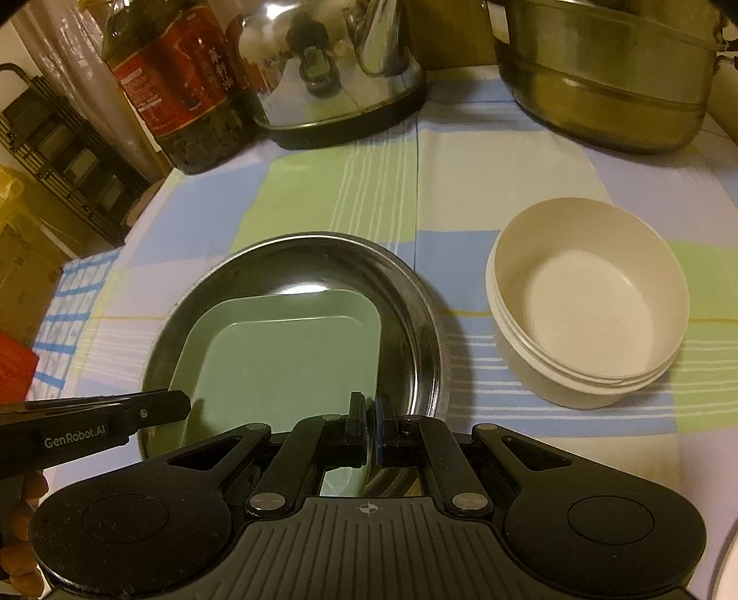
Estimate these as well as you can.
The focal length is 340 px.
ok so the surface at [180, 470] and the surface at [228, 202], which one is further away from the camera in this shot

surface at [228, 202]

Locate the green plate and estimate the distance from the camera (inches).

[282, 356], 8 in

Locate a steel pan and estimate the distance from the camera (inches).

[406, 296], 8 in

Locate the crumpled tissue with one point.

Can't see any crumpled tissue

